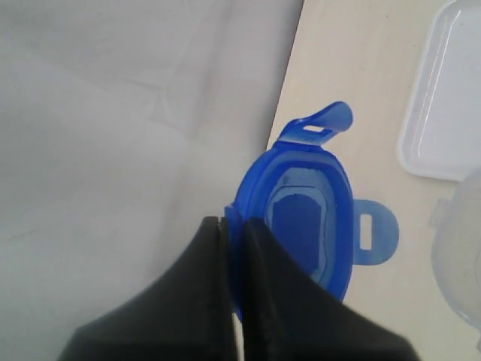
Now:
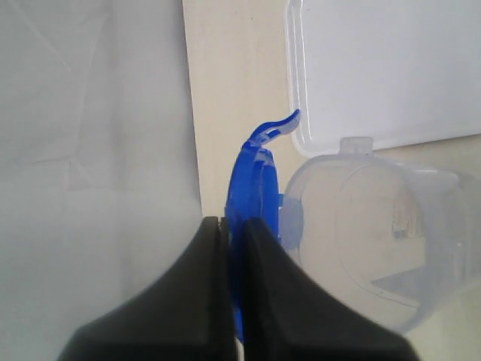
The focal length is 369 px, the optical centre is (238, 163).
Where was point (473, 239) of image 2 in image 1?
out of view
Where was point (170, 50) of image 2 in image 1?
[281, 24]
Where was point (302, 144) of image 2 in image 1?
[408, 156]
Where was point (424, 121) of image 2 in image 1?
out of view
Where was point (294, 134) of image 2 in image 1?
[400, 144]
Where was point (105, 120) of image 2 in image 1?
[202, 67]
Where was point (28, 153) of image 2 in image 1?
[126, 69]
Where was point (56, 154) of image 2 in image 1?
[149, 81]
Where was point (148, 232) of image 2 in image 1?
[202, 190]
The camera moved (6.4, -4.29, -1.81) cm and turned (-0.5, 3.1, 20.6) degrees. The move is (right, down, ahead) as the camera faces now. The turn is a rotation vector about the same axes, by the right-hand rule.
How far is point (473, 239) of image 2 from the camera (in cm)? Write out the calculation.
Match in image 1: out of view, so can't triangulate
Depth ≈ 26.7 cm
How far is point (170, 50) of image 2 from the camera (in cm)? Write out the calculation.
Match in image 1: (281, 24)
Lens distortion: small
With the camera's turn undone = (281, 24) rotated by (0.5, -3.1, -20.6) degrees = (209, 18)
Shift in x = 209 − 170 = 39 px
Pixels from centre = 209 − 238 = -29 px
Depth = (focal length × move right − pixels from centre × move ahead) ÷ shift = (369 × 6.4 − (-29) × (-1.81)) ÷ 39 = (2361.6 − 52.49) ÷ 39 = 2309.11 ÷ 39 = 59.2 cm
